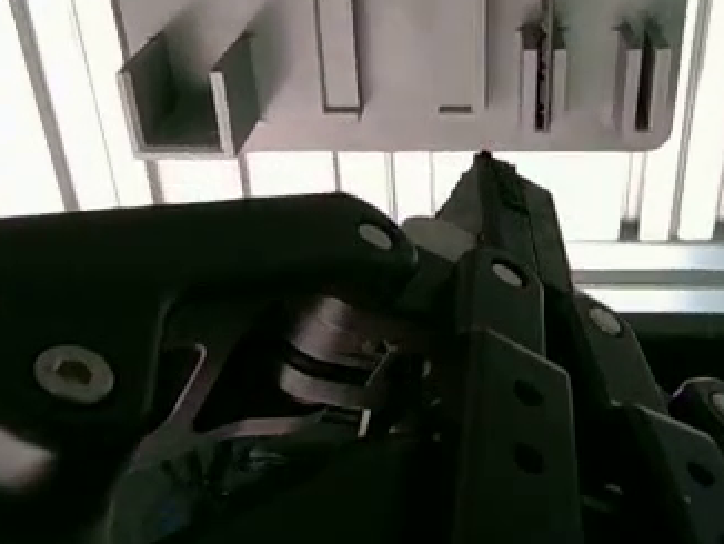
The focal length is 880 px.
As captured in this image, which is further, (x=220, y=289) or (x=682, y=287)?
(x=682, y=287)

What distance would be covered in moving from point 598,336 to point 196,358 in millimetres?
54

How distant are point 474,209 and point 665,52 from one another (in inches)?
7.11

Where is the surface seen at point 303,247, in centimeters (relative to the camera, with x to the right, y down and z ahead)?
(-0.7, -0.3, 10.5)

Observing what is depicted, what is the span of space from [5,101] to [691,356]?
1.128m

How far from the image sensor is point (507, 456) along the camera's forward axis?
0.082 meters

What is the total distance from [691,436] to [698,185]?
277mm

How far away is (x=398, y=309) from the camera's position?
0.111m

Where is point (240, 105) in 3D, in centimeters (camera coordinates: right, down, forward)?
(-4.3, -6.0, 32.3)

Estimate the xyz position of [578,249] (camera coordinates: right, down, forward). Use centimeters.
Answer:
(9.3, -1.0, 37.2)

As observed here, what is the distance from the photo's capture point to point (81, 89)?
0.362 metres

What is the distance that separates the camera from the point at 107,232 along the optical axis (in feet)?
0.303

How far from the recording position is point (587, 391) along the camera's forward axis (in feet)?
0.360

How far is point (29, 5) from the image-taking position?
34.6 centimetres

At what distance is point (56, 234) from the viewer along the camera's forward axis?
0.292 feet

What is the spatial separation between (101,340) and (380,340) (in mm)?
40

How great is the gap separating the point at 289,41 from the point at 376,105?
40 mm

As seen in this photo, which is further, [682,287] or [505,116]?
[682,287]

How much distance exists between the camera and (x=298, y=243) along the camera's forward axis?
0.345ft

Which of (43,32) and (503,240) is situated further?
(43,32)

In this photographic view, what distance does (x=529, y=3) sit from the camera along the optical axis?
314 mm

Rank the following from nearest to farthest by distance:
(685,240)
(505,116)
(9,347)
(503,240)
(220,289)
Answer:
(9,347) → (220,289) → (503,240) → (505,116) → (685,240)

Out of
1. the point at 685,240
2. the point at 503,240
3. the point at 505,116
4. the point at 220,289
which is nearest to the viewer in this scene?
the point at 220,289
